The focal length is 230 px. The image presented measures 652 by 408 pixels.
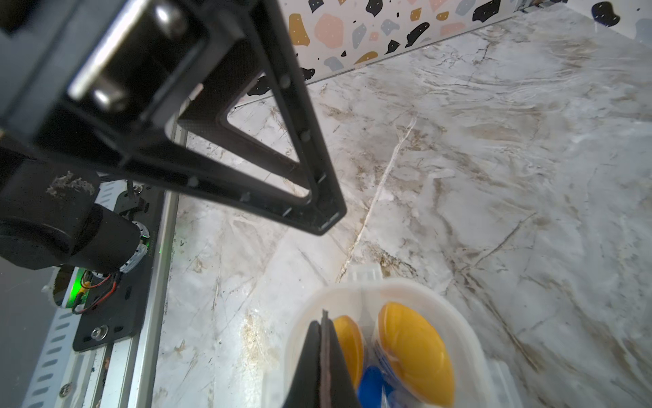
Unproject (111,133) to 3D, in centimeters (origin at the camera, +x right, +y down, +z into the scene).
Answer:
(-4.7, -1.4, 5.1)

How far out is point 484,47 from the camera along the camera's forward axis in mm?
383

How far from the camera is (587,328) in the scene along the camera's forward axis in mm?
186

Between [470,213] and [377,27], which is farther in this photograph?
[377,27]

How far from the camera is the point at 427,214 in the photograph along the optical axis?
257 millimetres

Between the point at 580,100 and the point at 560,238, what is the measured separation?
0.202m

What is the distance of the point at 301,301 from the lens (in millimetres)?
234

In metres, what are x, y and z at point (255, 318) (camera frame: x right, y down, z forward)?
(-0.067, 0.110, 0.233)

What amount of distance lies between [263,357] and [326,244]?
0.118 m

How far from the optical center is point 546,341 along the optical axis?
0.186 meters

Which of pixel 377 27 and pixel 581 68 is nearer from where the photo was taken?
pixel 581 68

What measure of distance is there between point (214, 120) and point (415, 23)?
525 mm

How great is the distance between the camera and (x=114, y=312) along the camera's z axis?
252 mm

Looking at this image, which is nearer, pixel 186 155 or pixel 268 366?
pixel 186 155

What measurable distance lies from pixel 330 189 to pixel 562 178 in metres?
0.315

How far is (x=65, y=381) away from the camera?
23.2cm

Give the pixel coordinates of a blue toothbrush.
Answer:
(372,384)

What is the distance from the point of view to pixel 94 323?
24.9cm
